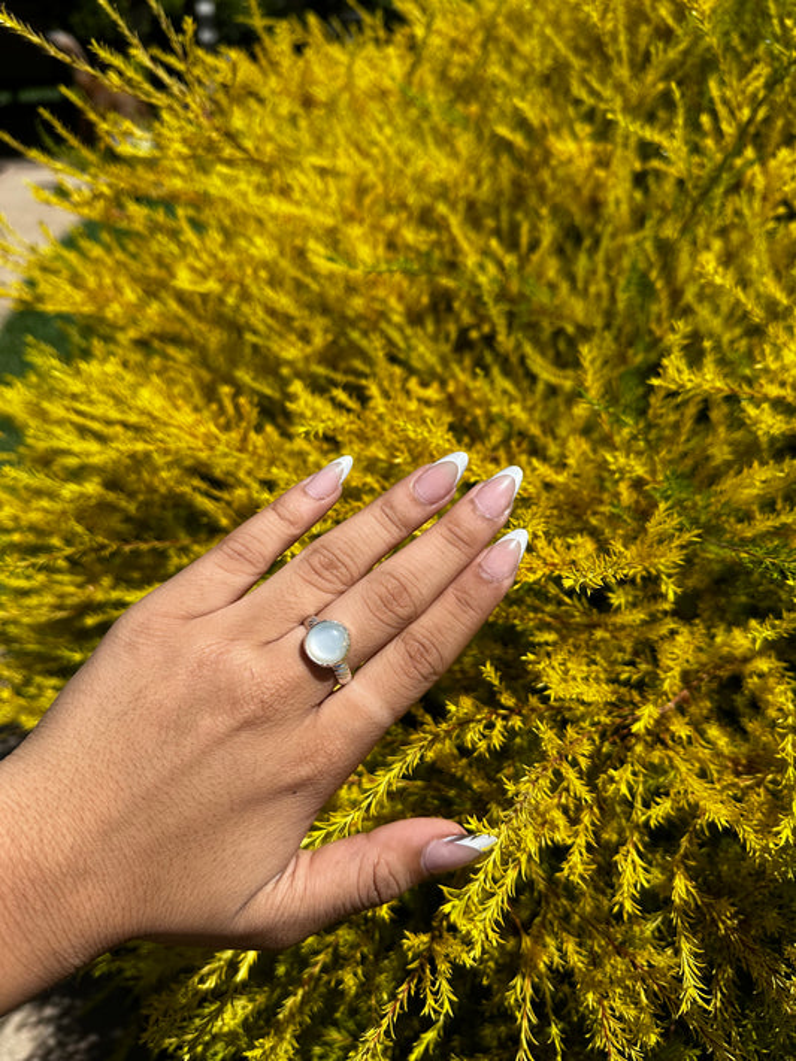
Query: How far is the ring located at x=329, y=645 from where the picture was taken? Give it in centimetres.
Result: 27.1 centimetres
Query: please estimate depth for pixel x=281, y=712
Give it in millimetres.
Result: 268 millimetres
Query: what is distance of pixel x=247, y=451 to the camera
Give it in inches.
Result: 13.4 inches
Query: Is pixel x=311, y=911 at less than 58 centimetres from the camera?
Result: yes
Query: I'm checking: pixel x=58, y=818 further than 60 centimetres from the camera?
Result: no
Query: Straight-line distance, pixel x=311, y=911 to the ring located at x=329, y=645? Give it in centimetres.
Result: 7.5 centimetres
